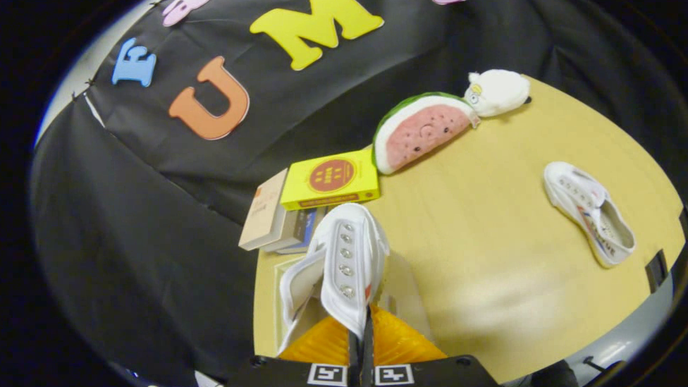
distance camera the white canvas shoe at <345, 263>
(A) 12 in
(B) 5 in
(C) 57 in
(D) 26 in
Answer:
(B) 5 in
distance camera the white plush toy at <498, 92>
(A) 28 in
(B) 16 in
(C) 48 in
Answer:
(B) 16 in
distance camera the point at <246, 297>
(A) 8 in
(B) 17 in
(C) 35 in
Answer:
(C) 35 in
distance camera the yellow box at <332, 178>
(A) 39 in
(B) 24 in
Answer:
(B) 24 in
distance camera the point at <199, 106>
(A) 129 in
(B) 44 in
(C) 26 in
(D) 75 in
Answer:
(C) 26 in
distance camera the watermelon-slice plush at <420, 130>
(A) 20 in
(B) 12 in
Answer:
(A) 20 in
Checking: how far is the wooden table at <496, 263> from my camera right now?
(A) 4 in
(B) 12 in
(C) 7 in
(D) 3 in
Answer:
(B) 12 in
